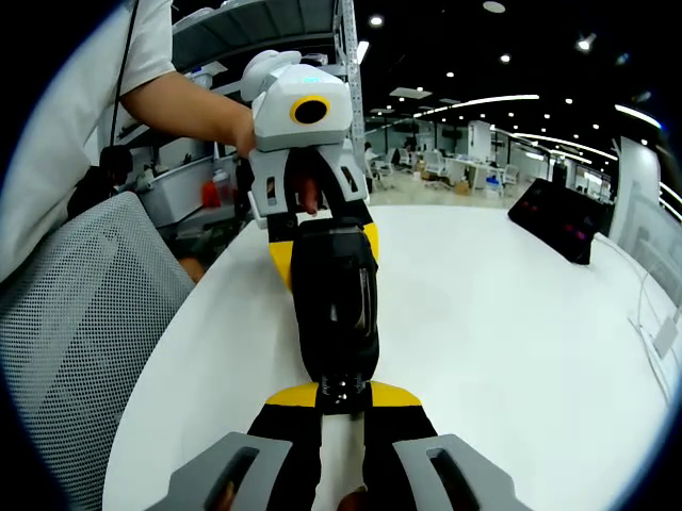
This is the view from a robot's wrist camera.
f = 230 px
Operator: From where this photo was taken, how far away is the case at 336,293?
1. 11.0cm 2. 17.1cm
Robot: 1
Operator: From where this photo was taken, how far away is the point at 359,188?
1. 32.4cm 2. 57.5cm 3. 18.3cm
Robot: 3
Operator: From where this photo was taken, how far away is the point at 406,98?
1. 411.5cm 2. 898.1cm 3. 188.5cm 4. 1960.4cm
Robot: 1
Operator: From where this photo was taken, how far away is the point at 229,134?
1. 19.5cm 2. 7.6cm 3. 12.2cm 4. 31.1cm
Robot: 1
